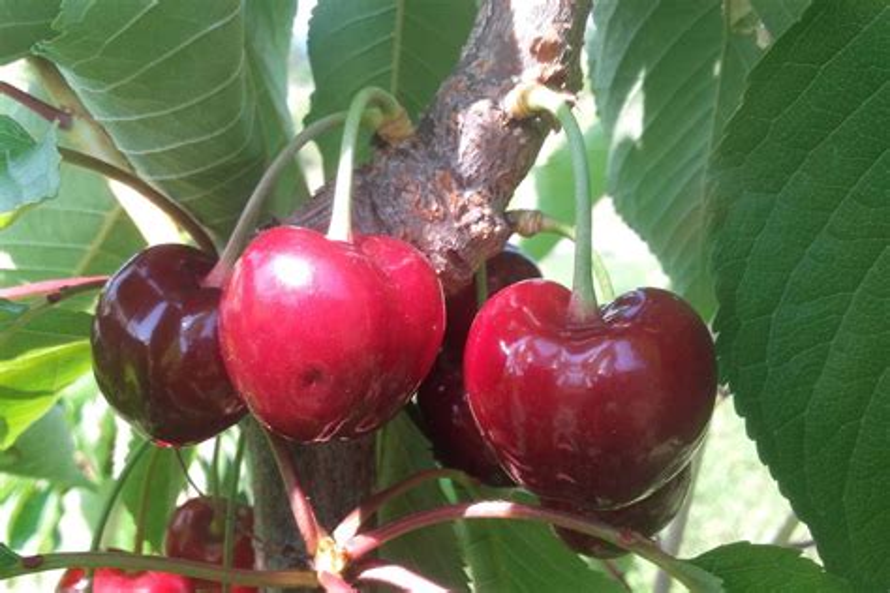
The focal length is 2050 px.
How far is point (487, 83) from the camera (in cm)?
23.8
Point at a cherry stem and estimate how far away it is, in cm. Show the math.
Position in the image: (581, 197)
Opposite edges: (554, 91), (594, 318)
Span in the image = sqrt((594 - 554)**2 + (318 - 91)**2) = 230 px
Actual span ~ 2.5 cm
Distance from the camera = focal length * actual span / span in the image = 2050 * 2.5 / 230 = 22.3 cm
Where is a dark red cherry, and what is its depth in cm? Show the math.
Position in the image: (590, 391)
Opposite edges: (464, 370), (712, 410)
Span in the image = sqrt((712 - 464)**2 + (410 - 370)**2) = 251 px
Actual span ~ 2.7 cm
Distance from the camera = focal length * actual span / span in the image = 2050 * 2.7 / 251 = 22.1 cm
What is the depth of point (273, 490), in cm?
26.2
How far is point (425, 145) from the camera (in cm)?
24.0
